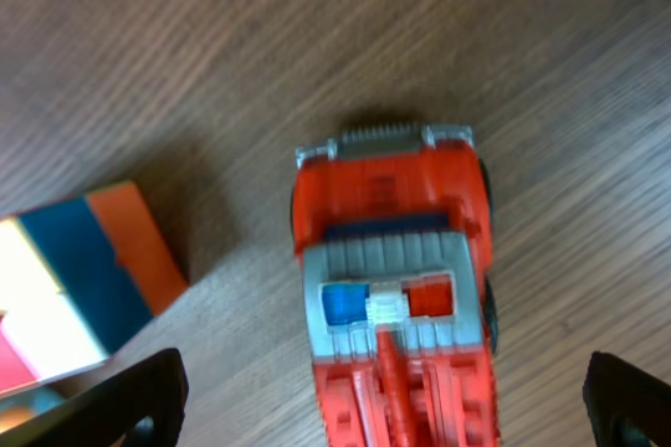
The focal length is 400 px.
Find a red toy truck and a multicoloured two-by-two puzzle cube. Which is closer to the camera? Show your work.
Red toy truck: pixel (390, 210), depth ≈ 10.3 cm
Multicoloured two-by-two puzzle cube: pixel (90, 278), depth ≈ 12.3 cm
Depths: 10.3 < 12.3
Answer: red toy truck
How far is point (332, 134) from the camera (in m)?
0.15
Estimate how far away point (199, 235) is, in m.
0.16
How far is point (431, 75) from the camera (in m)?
0.14
